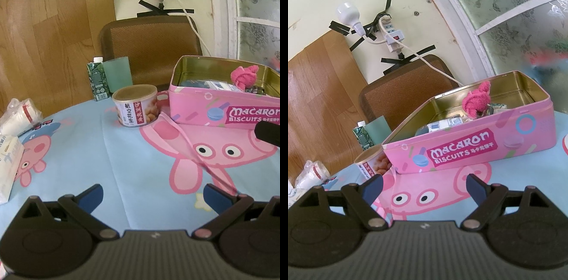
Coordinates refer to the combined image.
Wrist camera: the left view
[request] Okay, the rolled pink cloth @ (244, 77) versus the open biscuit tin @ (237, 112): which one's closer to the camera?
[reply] Between the open biscuit tin @ (237, 112) and the rolled pink cloth @ (244, 77), the nearer to the camera turns out to be the open biscuit tin.
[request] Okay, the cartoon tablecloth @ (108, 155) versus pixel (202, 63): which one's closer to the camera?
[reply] Between pixel (202, 63) and the cartoon tablecloth @ (108, 155), the nearer to the camera turns out to be the cartoon tablecloth @ (108, 155).
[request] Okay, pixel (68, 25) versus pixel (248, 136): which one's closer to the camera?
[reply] Between pixel (248, 136) and pixel (68, 25), the nearer to the camera turns out to be pixel (248, 136).
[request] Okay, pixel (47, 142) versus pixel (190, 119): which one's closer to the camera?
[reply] Between pixel (190, 119) and pixel (47, 142), the nearer to the camera turns out to be pixel (190, 119).
